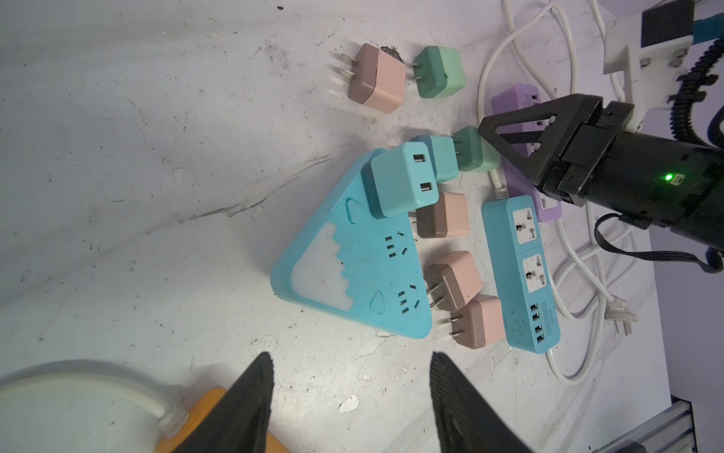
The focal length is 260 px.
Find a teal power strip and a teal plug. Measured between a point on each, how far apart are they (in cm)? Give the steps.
Teal power strip: pixel (509, 216), depth ~ 27.3 cm
Teal plug: pixel (438, 63), depth ~ 25.7 cm
Offset in the image plane ~ 16.4 cm
Depth offset = 27.3 - 25.7 = 1.6 cm
Distance = sqrt(offset in the image plane**2 + depth offset**2) = sqrt(16.4**2 + 1.6**2) = 16.5 cm
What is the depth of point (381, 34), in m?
0.265
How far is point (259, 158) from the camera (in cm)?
20.1
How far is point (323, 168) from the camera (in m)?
0.223
